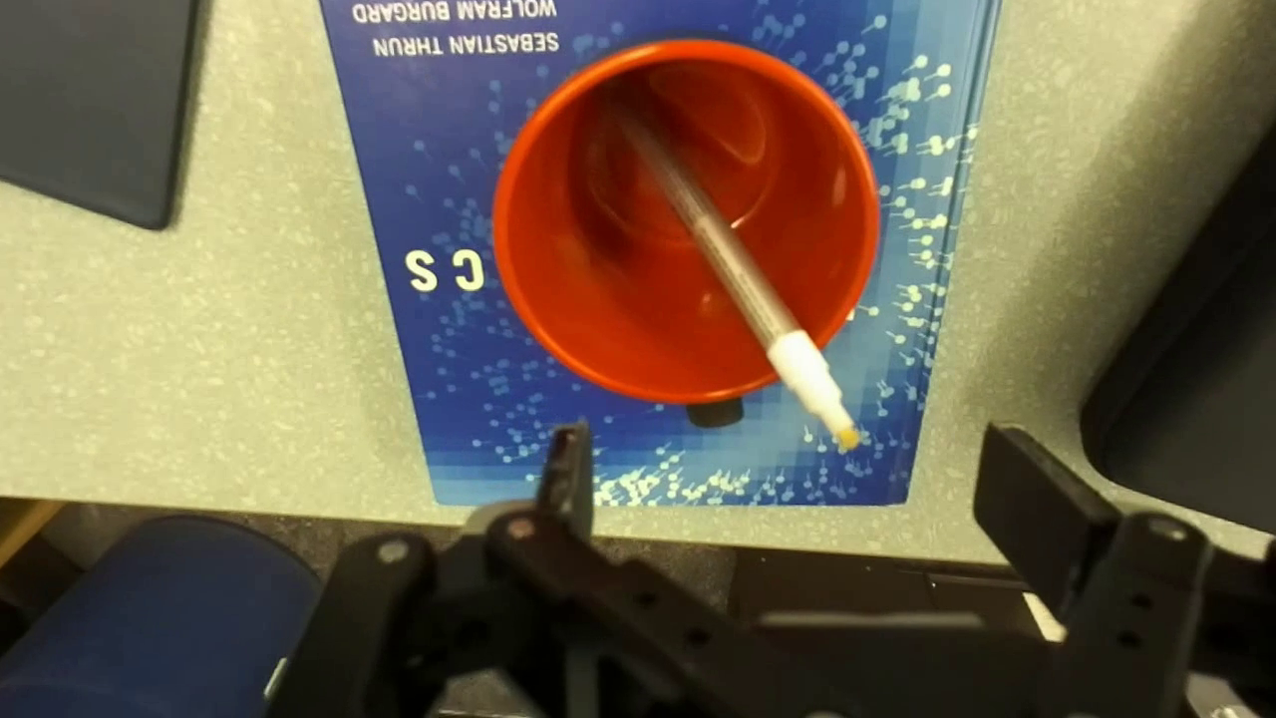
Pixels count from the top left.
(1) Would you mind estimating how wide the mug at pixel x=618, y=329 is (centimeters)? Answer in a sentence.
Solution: The mug at pixel x=618, y=329 has a width of 8.7 centimeters.
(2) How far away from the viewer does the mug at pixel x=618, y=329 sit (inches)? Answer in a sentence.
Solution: The z-distance from the camera to the mug at pixel x=618, y=329 is 8.2 inches.
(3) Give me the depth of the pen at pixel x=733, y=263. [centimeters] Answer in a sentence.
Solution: The pen at pixel x=733, y=263 has a depth from the camera of 18.7 centimeters.
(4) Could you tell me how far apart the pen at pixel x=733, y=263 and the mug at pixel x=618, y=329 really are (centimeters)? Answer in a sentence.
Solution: Between the pen at pixel x=733, y=263 and the mug at pixel x=618, y=329, the distance is 4.0 centimeters.
